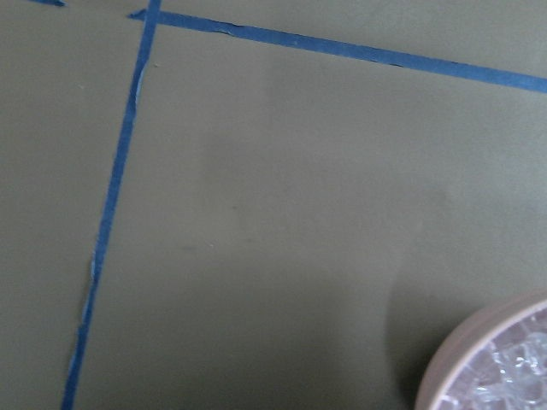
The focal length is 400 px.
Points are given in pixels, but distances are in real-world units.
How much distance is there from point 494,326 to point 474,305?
10.1 cm

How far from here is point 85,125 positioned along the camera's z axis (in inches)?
12.41

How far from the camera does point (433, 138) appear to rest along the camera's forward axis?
288 mm

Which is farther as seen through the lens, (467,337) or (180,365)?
(180,365)

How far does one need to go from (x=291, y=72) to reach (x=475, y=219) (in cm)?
17.4

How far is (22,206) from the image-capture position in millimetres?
324

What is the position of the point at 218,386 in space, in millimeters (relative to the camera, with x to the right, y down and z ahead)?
(-44, 145, 313)

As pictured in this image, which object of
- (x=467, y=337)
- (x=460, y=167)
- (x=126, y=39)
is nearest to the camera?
(x=467, y=337)

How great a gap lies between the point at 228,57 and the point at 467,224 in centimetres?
21.7

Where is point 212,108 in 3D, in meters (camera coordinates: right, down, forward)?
(-0.048, -0.074, 0.305)

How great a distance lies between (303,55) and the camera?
0.971 ft

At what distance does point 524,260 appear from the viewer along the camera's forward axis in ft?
0.933

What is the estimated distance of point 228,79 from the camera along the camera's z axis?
30.2cm

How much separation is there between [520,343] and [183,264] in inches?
9.28

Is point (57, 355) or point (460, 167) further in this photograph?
point (57, 355)

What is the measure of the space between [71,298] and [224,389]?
0.144 meters

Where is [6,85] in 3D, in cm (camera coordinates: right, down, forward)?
(-21.9, -9.6, 32.1)

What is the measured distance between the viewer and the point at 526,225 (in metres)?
0.284

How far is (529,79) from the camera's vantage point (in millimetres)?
279

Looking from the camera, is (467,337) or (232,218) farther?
(232,218)

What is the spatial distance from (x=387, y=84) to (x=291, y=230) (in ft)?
0.425

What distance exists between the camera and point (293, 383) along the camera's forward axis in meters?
0.306

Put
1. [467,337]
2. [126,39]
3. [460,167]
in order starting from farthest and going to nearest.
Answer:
[126,39] > [460,167] > [467,337]
